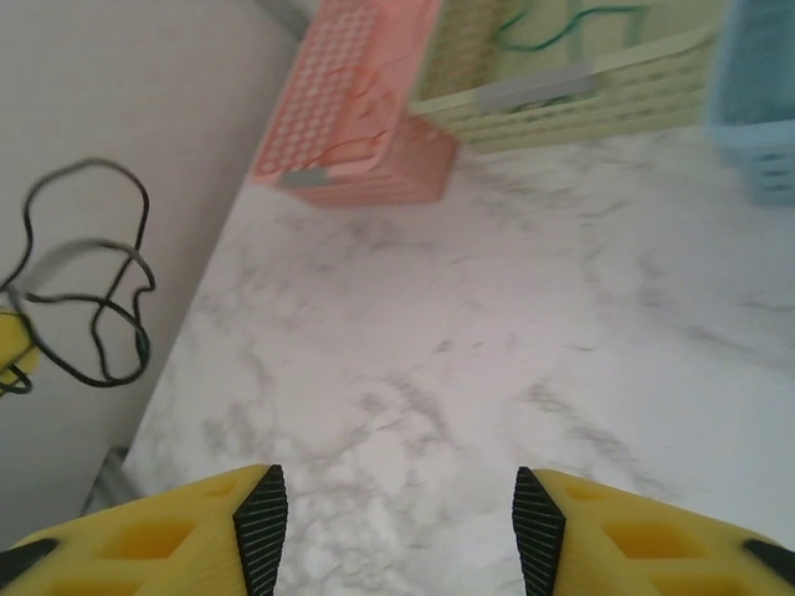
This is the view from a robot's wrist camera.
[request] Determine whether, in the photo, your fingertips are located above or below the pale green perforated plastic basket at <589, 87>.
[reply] The fingertips appear below the pale green perforated plastic basket at <589, 87> in the photo.
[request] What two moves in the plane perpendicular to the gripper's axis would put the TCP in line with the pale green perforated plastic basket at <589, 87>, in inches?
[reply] It's 4.2 inches right and 2.4 inches up.
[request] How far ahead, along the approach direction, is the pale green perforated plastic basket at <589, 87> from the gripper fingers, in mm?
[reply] Approximately 238 millimeters.
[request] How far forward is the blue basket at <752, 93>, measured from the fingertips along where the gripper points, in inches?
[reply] Roughly 8.0 inches ahead of the tips.
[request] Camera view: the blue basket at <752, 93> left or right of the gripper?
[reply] That's right.
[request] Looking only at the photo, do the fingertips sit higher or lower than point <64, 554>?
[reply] The fingertips are higher in the photo.
